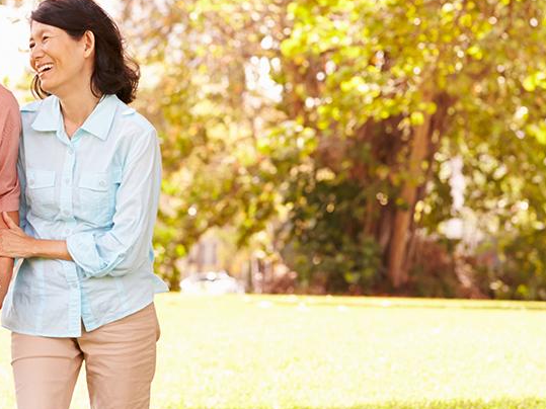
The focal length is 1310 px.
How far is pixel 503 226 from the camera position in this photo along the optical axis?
2113cm

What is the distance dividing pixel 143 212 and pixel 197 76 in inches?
545

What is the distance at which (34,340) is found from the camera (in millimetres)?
4044

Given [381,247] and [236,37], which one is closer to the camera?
[236,37]

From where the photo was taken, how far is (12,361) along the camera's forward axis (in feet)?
13.6

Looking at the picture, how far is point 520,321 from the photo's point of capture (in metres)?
12.2

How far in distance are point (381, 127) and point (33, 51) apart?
1635 centimetres

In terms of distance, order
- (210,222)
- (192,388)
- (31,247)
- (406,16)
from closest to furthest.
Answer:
(31,247) → (192,388) → (406,16) → (210,222)

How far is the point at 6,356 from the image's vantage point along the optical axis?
9.79 m

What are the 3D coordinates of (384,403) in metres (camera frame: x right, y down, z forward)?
(0.65, 1.16, 7.67)

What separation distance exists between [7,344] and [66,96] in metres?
6.70

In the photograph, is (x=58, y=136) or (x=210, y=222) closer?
(x=58, y=136)

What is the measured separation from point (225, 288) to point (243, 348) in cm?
2162

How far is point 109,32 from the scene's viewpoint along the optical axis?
4.15 meters

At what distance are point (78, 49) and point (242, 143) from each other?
687 inches

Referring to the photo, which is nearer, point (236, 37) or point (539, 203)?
point (236, 37)

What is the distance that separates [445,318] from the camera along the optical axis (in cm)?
1247

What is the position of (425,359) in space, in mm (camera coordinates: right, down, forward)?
(1088, 1108, 9395)

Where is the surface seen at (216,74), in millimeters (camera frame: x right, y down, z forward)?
(-723, -1657, 16700)

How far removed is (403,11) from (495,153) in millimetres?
7931

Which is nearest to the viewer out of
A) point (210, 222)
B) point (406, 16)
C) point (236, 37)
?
point (406, 16)

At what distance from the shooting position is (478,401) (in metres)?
7.55

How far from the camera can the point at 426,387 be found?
27.0ft
